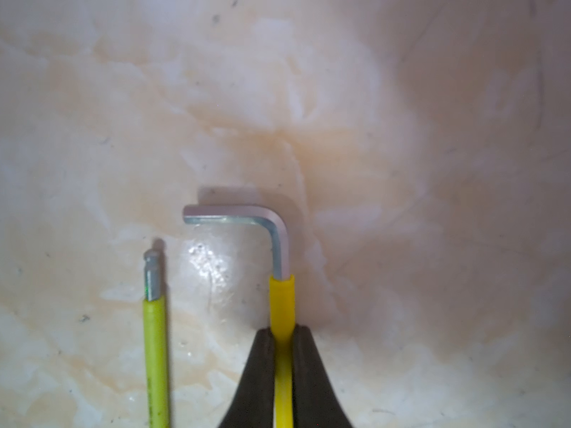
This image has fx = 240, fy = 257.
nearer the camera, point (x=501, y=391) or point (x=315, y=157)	Point (x=315, y=157)
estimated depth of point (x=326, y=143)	8.4 cm
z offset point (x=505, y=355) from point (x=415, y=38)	2.6 cm
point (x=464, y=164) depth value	8.6 cm
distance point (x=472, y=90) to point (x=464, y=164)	2.3 cm
